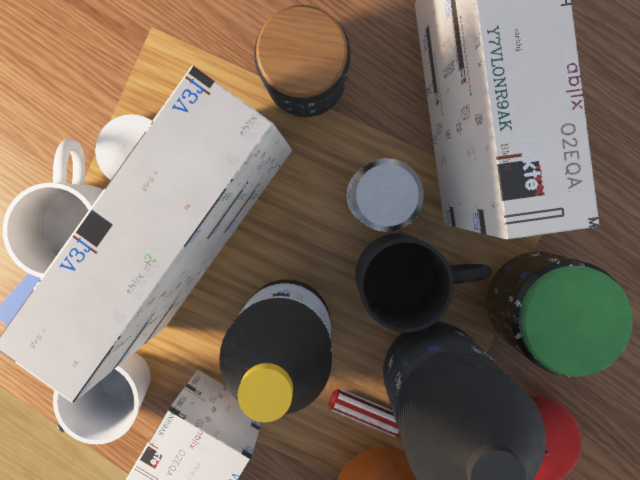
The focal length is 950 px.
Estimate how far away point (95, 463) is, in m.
1.612
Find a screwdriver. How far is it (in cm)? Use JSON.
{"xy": [364, 411], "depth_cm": 81.1}
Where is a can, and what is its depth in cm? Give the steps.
Position in the image: (385, 195)
Edge pixels: (360, 169), (411, 220)
Apparent size = √((411 - 360)² + (220 - 169)²) = 72 px
Real size ≈ 5.2 cm
Depth = focal length · real size / apparent size = 950 · 5.2 / 72 = 68.6 cm
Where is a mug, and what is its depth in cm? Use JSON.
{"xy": [49, 213], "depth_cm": 82.0}
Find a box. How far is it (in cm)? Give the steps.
Position in the image: (146, 237)
Edge pixels: (45, 383), (245, 103)
Apparent size = √((245 - 45)² + (383 - 103)²) = 344 px
Real size ≈ 18.8 cm
Depth = focal length · real size / apparent size = 950 · 18.8 / 344 = 51.9 cm
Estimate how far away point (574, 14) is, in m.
0.814
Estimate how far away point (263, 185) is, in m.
0.778
